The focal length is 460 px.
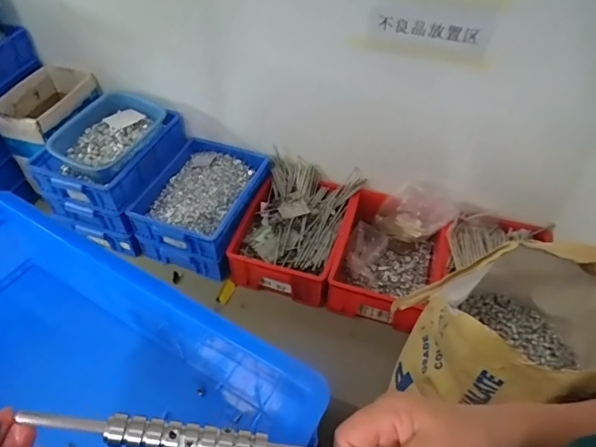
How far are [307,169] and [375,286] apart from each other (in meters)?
0.477

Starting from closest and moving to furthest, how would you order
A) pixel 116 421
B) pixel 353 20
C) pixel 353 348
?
pixel 116 421 < pixel 353 20 < pixel 353 348

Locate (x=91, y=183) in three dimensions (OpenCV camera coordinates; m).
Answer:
(-0.634, -0.123, 1.411)

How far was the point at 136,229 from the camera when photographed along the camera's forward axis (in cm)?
143.3

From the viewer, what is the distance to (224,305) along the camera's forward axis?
1384mm

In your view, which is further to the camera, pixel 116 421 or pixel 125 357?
pixel 125 357

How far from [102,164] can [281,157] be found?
0.600m

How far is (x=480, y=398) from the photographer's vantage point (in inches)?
29.80

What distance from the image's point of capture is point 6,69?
1.458m

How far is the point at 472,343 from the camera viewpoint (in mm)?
713

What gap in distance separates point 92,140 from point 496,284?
4.198ft

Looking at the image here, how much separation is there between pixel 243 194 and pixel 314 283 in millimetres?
427

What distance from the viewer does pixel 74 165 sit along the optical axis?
1.380m

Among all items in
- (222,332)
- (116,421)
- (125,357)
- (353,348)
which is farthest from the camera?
(353,348)

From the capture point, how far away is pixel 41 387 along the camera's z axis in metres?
0.444

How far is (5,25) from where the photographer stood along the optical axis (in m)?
1.559

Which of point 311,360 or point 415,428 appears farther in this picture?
point 311,360

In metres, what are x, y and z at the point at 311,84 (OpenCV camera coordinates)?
(0.041, -0.411, 1.362)

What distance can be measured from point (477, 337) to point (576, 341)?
1.121ft

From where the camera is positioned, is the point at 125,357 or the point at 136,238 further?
the point at 136,238

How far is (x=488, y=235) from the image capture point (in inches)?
53.62

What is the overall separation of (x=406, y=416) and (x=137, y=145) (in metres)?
1.416

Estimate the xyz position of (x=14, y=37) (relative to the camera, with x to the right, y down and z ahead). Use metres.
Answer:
(-0.930, -0.609, 1.503)
